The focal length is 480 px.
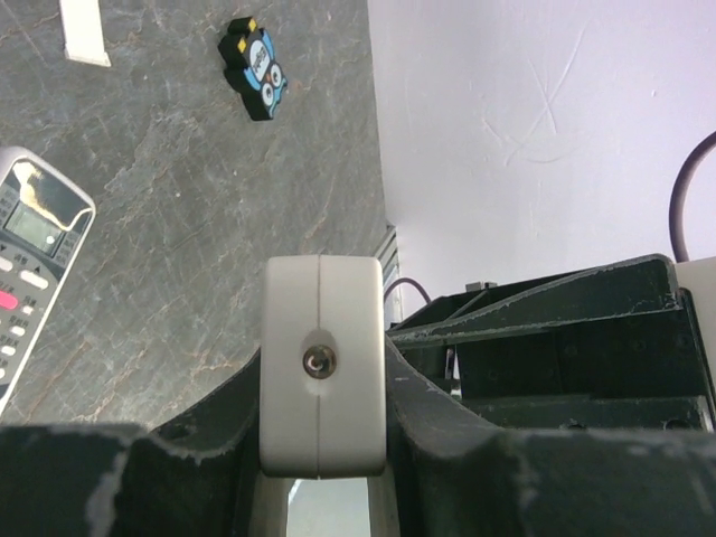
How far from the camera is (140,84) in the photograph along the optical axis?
0.287 metres

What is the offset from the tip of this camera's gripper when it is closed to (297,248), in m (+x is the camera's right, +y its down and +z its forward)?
(-0.054, -0.039, 0.351)

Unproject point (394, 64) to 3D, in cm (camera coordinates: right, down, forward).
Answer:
(5.3, -29.9, 71.0)

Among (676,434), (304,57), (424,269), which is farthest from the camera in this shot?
(424,269)

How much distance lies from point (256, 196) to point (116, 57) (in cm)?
17.0

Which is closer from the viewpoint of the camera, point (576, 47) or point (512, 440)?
point (512, 440)

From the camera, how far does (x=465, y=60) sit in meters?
0.684

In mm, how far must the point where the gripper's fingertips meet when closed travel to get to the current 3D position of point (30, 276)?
151

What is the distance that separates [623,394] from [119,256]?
0.869 feet

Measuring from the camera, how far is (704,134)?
64.1 centimetres

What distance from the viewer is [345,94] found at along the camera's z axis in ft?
1.980

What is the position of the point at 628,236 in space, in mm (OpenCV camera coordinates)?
(398, -47, 729)

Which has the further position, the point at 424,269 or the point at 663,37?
the point at 424,269

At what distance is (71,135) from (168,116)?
7.7 cm

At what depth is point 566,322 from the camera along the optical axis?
189mm

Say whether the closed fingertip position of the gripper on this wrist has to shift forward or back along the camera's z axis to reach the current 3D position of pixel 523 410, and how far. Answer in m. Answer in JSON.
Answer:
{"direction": "forward", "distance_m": 0.036}

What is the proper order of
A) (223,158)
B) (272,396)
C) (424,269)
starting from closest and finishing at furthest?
(272,396), (223,158), (424,269)

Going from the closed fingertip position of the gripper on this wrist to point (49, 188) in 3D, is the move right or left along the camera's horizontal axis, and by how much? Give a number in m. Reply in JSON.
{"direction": "left", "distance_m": 0.135}

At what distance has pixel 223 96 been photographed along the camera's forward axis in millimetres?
365

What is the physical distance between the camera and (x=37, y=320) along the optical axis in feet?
0.705

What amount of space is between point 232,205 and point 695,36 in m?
0.594

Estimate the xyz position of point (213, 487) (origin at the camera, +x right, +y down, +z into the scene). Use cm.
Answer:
(-1.9, 2.9, 6.2)

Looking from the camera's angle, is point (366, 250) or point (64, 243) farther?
point (366, 250)

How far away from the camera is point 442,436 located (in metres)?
0.067

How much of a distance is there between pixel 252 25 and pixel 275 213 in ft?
0.528

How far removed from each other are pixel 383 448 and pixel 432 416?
1.1cm

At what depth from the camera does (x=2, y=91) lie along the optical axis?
0.688ft
